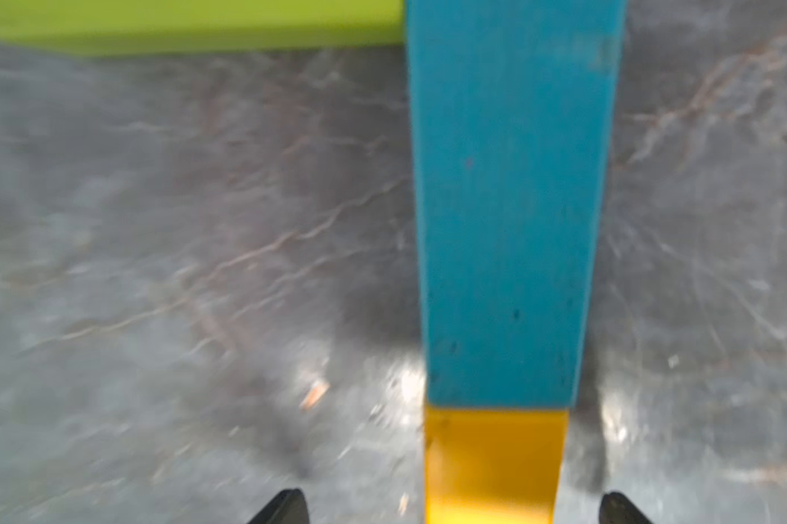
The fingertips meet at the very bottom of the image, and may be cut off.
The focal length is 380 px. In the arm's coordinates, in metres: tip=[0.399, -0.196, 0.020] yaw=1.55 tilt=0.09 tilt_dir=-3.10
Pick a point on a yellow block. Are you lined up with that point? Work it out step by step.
Yellow block: at (494, 455)
Going straight down, the gripper lands at: (448, 514)
Gap right in the picture: about 0.009 m
Gap up in the picture: about 0.027 m
Picture right, in the arm's axes = (cos(yaw), sin(yaw)) = (cos(1.55), sin(1.55)) = (0.021, 1.000)
Picture up, in the arm's axes = (-sin(yaw), cos(yaw)) = (-1.000, 0.021)
Move = gap right * picture right + gap up * picture up = 0.009 * (0.021, 1.000) + 0.027 * (-1.000, 0.021) = (-0.027, 0.010) m
Goal = tip + move = (0.399, -0.196) + (-0.027, 0.010) = (0.372, -0.186) m
Length of the move = sqrt((-0.027)^2 + 0.010^2) = 0.029 m
Lined up (within 0.02 m)? 0.029 >= 0.02, so no
